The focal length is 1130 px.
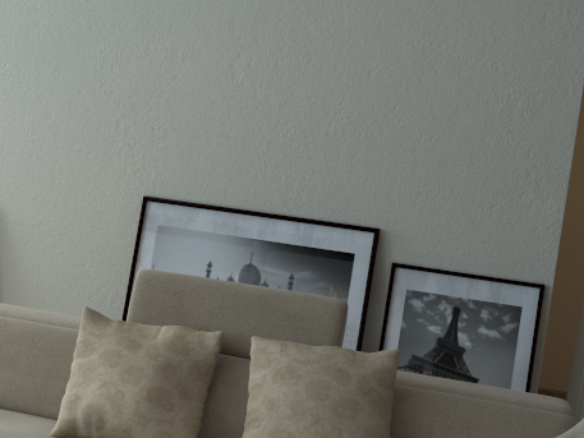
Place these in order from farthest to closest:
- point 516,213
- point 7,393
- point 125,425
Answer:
point 516,213 → point 7,393 → point 125,425

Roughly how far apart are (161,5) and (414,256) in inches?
68.8

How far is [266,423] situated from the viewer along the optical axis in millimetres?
3749

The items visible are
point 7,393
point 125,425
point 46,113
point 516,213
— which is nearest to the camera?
point 125,425

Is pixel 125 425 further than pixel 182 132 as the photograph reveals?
No

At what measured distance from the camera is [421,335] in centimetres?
538

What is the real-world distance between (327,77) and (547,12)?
1.04m

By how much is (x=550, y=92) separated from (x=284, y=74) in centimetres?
123

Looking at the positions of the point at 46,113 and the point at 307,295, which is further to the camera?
the point at 46,113

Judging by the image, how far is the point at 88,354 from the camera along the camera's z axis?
3.91 meters

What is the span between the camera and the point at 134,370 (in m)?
3.83

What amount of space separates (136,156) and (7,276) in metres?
0.94

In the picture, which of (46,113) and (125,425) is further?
(46,113)

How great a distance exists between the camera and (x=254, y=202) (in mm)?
5558

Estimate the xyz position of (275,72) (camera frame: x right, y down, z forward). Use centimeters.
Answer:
(-8, -71, 552)

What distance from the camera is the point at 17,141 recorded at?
576cm

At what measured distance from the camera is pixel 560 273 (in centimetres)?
820

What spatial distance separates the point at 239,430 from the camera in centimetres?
388

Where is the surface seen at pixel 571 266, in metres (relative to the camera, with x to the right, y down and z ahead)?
(1.96, 0.33, 8.18)

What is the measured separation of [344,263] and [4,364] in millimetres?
1929

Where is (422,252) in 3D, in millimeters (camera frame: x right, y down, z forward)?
(611, 158, 5437)

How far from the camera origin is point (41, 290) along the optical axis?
18.9 feet

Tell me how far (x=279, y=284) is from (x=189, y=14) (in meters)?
1.40
